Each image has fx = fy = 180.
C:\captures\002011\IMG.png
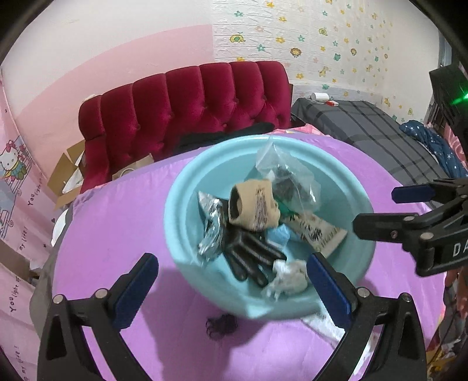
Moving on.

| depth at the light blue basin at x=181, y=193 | 227 millimeters |
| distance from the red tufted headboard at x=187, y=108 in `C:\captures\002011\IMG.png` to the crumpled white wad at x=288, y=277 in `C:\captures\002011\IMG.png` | 900 millimeters |
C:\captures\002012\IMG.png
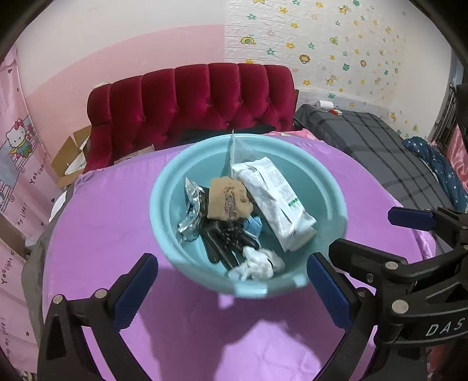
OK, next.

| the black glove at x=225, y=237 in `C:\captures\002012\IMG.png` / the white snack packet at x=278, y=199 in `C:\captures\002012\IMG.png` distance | 94 millimeters |
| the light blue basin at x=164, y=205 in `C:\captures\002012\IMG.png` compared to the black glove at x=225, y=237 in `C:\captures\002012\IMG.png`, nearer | the light blue basin |
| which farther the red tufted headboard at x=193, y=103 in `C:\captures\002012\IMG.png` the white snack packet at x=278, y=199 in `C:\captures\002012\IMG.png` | the red tufted headboard |
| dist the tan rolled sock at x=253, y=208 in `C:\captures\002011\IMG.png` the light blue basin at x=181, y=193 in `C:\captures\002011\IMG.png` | 93 millimeters |
